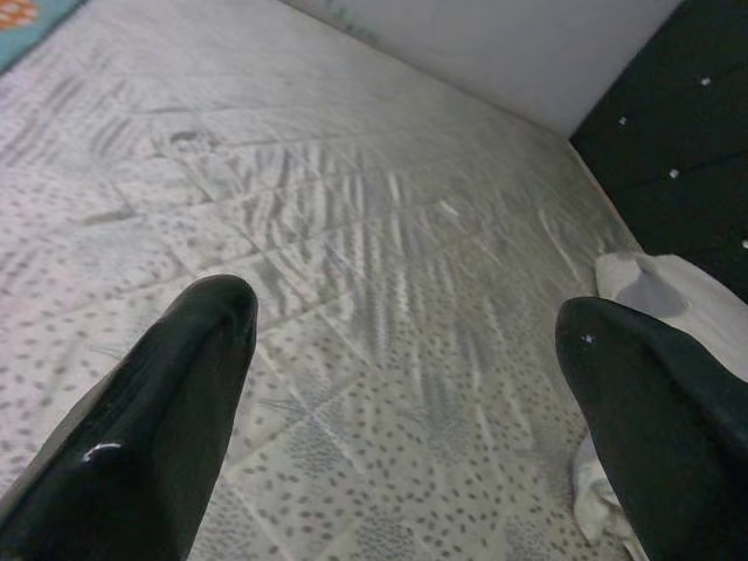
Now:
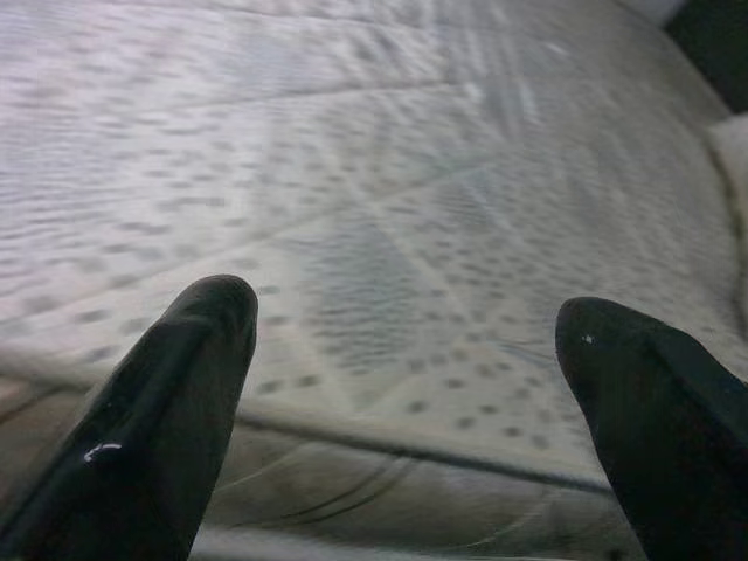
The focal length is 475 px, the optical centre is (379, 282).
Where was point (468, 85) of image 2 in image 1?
[343, 299]
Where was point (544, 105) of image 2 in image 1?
[418, 292]
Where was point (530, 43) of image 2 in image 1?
[419, 215]
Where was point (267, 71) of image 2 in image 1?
hidden
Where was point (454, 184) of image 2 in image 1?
[308, 425]
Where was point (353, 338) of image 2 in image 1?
out of view
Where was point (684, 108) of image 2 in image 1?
[576, 232]
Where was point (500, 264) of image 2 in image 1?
[337, 502]
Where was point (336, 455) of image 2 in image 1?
out of view
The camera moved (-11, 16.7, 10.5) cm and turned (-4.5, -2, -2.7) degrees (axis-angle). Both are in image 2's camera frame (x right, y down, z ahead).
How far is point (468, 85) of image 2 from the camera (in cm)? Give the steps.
Match in image 1: (343, 299)
Lens distortion: small
Corrected for the turn = (343, 299) rotated by (4.5, 2, 2.7) degrees = (360, 260)
Parallax in y = 260 - 85 = 175 px
Pixels from centre = 260 - 282 = -22 px
Depth = (focal length * move down - pixels from centre * move ahead) / parallax = (475 * 16.7 - (-22) * 10.5) / 175 = (7932.5 - (-231)) / 175 = 8163.5 / 175 = 46.6 cm
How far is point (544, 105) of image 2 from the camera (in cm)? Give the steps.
Match in image 1: (418, 292)
Lens distortion: small
Corrected for the turn = (418, 292) rotated by (4.5, 2, 2.7) degrees = (435, 257)
Parallax in y = 257 - 105 = 152 px
Pixels from centre = 257 - 282 = -25 px
Depth = (focal length * move down - pixels from centre * move ahead) / parallax = (475 * 16.7 - (-25) * 10.5) / 152 = (7932.5 - (-262.5)) / 152 = 8195 / 152 = 53.9 cm
